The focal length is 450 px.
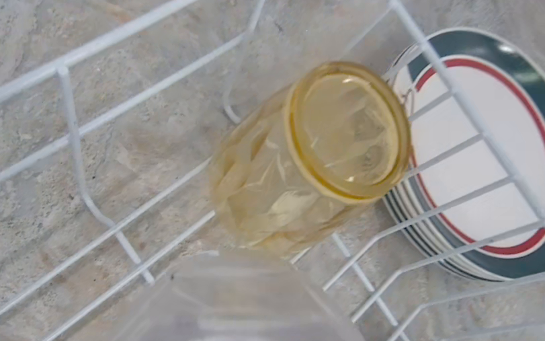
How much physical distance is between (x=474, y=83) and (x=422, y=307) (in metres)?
0.17

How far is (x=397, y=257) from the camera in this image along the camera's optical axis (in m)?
0.34

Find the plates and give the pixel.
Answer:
(491, 167)

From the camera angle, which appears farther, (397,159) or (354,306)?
(354,306)

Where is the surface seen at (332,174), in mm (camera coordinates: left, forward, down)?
(-25, 200, 2)

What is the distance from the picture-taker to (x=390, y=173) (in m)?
0.21

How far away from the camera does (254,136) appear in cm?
21.9

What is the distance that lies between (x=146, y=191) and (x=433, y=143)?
208 millimetres

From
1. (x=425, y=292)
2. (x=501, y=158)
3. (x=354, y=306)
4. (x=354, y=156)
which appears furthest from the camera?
(x=425, y=292)

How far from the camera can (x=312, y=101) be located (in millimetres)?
205

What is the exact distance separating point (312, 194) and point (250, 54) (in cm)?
16.8

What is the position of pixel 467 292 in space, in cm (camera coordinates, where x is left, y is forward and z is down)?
(-14.4, 35.3, 8.7)

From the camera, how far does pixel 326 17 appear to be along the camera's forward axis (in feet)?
1.24

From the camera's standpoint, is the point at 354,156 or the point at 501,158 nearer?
the point at 354,156

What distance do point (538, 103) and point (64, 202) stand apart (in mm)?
370

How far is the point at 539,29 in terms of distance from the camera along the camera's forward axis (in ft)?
1.58

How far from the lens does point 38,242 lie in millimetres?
244

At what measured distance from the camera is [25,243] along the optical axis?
0.791ft
